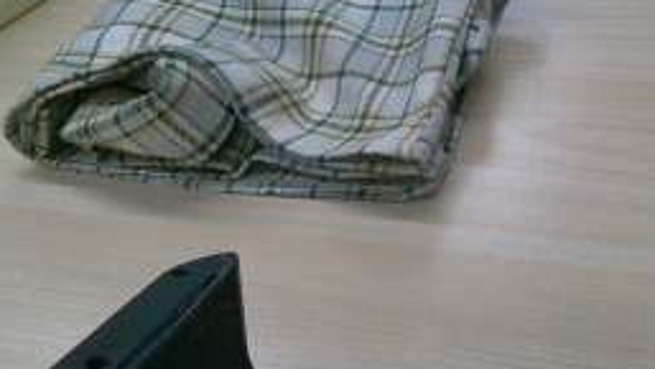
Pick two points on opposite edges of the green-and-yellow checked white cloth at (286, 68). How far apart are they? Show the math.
True size: about 15.7 cm
Edges: (44, 68), (477, 68)
Size in the image = 477 - 44 = 433 px
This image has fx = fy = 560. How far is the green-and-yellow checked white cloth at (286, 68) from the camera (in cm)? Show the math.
Distance from the camera = focal length * true size / size in the image = 560 * 15.7 / 433 = 20.3 cm
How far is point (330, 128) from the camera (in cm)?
19.6
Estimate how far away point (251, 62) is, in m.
0.196
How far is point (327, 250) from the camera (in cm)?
17.1
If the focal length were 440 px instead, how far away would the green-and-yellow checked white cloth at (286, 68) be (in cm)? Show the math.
Distance from the camera = focal length * true size / size in the image = 440 * 15.7 / 433 = 16.0 cm
